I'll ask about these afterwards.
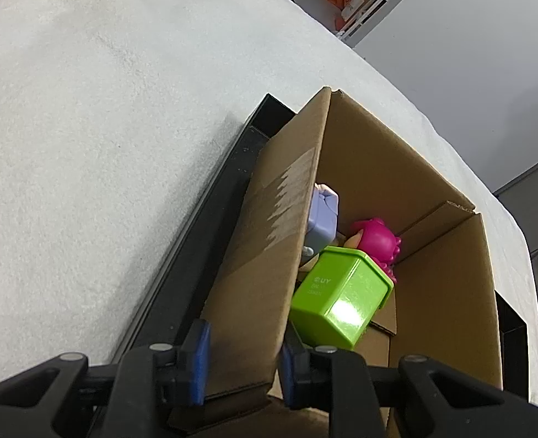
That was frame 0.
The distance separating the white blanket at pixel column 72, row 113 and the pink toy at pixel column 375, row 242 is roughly 224 mm.
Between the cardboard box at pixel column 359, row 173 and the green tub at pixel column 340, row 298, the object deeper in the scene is the cardboard box.
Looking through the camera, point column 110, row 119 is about 260 mm away.
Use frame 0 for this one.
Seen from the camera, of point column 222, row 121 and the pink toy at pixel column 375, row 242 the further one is point column 222, row 121.
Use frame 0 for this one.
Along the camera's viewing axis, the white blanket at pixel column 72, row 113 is 244 mm out.
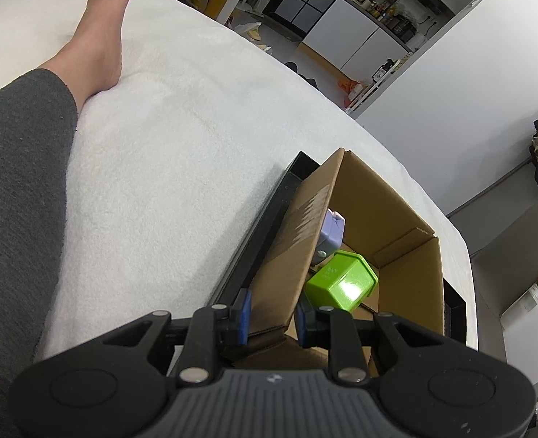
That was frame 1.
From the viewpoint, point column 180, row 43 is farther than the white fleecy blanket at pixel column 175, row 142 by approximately 139 mm.
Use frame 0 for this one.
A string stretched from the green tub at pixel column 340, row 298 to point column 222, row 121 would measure 183 mm.
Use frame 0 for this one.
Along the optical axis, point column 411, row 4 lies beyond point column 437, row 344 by 1036 mm.
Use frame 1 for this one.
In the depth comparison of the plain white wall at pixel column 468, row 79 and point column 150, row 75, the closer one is point column 150, row 75.
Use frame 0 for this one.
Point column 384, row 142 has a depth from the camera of 254 mm.
